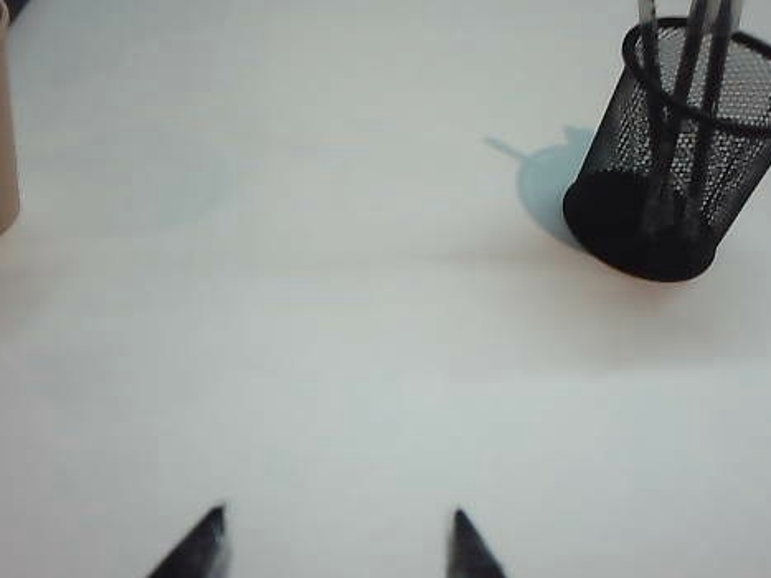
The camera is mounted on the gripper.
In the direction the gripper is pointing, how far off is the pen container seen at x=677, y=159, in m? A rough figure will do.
0.24
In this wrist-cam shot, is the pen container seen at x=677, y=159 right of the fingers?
yep
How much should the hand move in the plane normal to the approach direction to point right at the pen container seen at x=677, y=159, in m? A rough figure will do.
right by 0.12 / down by 0.05
